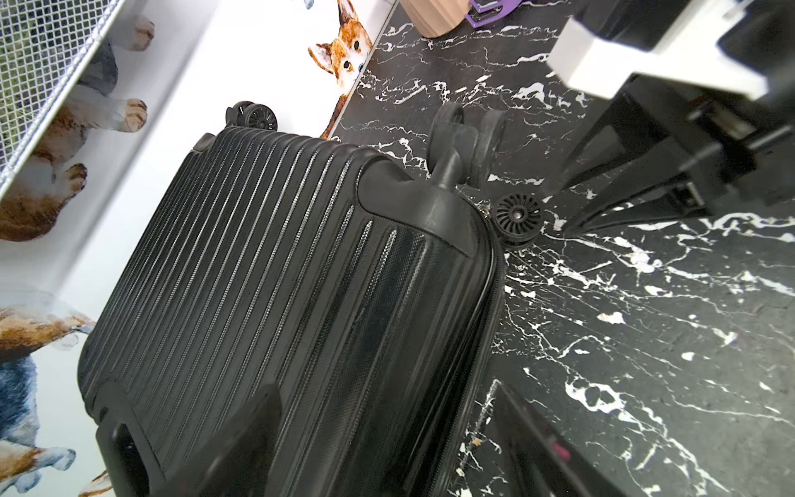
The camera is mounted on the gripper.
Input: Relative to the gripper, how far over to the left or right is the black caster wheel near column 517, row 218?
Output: right by 15.8 cm
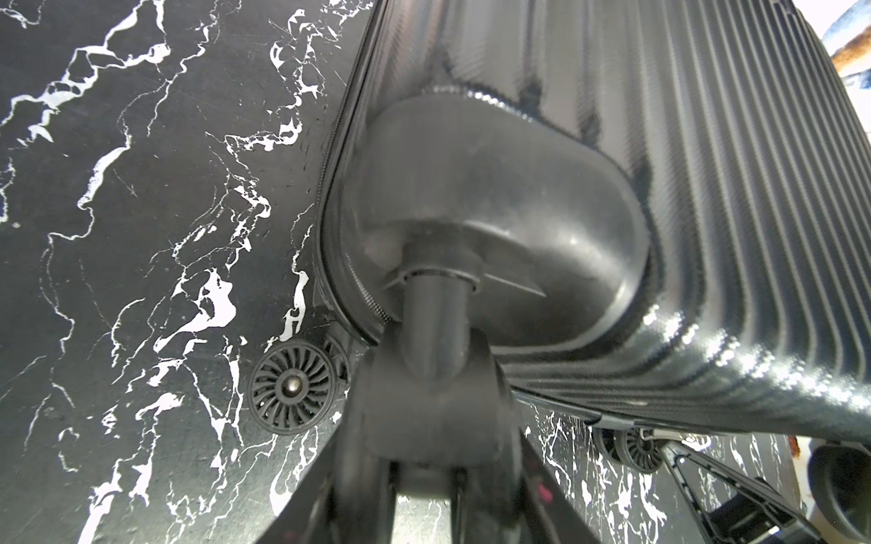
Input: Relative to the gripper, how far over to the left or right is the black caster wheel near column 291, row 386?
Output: left by 9.8 cm
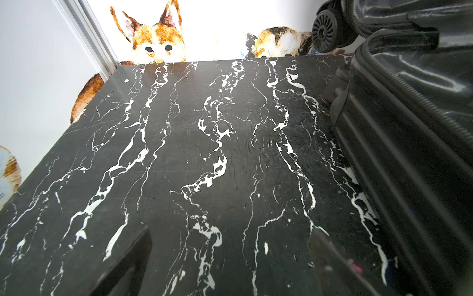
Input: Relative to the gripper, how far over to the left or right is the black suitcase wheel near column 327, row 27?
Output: right by 13.8 cm
